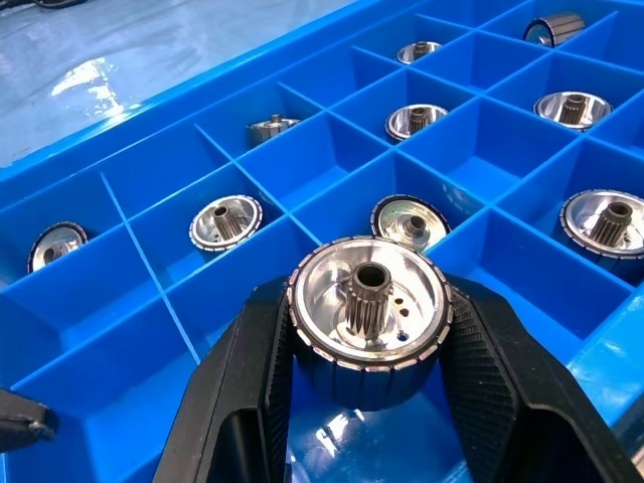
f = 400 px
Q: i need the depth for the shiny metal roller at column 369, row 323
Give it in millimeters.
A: 78 mm
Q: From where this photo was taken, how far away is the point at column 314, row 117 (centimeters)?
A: 19.9 cm
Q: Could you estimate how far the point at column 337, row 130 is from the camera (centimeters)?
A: 20.4 cm
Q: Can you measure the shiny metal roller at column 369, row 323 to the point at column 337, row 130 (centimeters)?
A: 14.6 cm
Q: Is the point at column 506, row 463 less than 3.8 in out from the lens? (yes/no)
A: yes
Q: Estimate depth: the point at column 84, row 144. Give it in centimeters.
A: 18.7 cm
